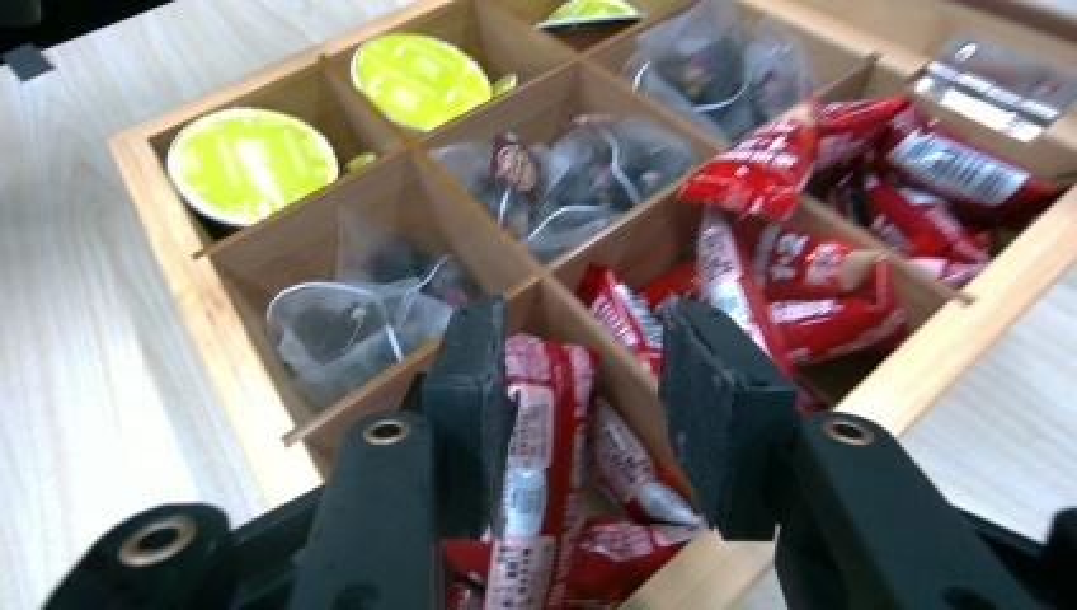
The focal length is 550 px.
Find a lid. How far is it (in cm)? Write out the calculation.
Position in the image: (247, 161)
Endpoints: (181, 192), (310, 128)
Size in pixels = √((310 - 181)² + (192 - 128)²) = 144 px
Actual size ≈ 5.1 cm
Depth = focal length × actual size / size in pixels = 550 × 5.1 / 144 = 19.5 cm
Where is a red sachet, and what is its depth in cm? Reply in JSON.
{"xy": [996, 194], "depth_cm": 15.8}
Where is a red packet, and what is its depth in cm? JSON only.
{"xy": [750, 181], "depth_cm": 13.3}
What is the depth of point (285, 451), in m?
0.119
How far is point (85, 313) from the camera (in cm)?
24.5
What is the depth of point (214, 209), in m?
0.177
